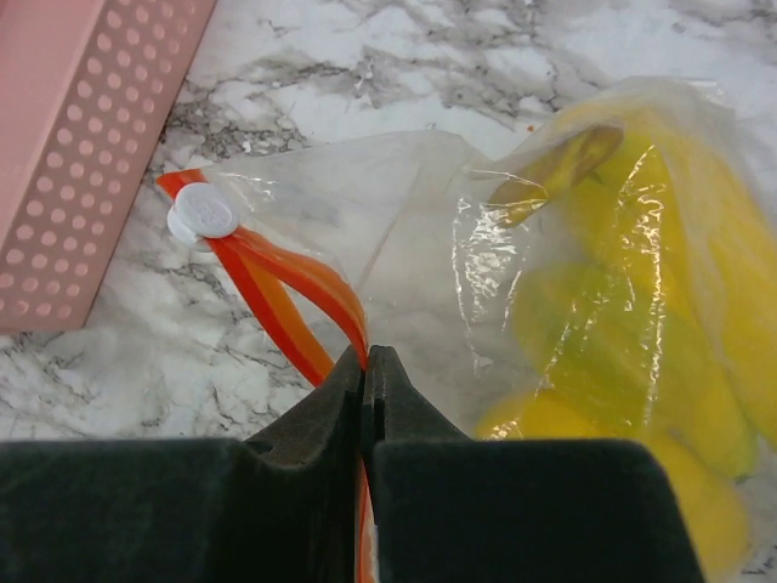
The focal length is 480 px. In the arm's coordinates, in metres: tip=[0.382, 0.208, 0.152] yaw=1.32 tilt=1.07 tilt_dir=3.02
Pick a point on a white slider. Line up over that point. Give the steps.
White slider: at (203, 216)
Spot straight below the gripper: (428, 365)
Offset right in the image ≈ -0.033 m
Offset up in the image ≈ 0.034 m
Image right, in the arm's axes = (cos(yaw), sin(yaw)) = (cos(1.32), sin(1.32)) = (0.248, 0.969)
Image up, in the arm's axes = (-sin(yaw), cos(yaw)) = (-0.969, 0.248)
Move = offset right × image right + offset up × image up = -0.033 × (0.248, 0.969) + 0.034 × (-0.969, 0.248) = (-0.041, -0.024) m
New position = tip + move = (0.382, 0.208) + (-0.041, -0.024) = (0.341, 0.184) m
Distance to move = √((-0.041)² + (-0.024)²) = 0.048 m
Lined up before moving (within 0.02 m)? 0.048 ≥ 0.02, so no
